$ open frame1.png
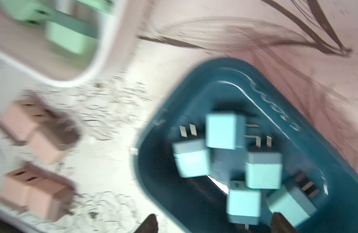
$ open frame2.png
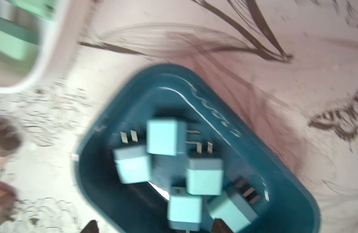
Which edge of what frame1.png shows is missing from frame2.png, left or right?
left
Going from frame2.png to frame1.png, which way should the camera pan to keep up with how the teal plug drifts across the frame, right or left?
right
